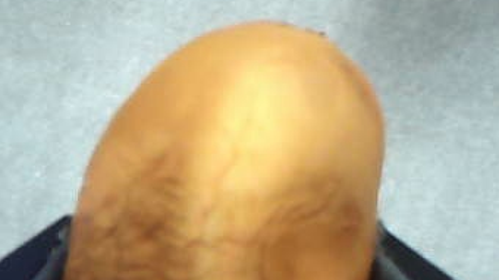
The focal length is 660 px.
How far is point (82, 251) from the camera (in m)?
0.10
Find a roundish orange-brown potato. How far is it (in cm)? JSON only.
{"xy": [226, 223], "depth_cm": 9.2}
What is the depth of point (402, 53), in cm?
27.8
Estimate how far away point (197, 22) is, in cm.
28.9
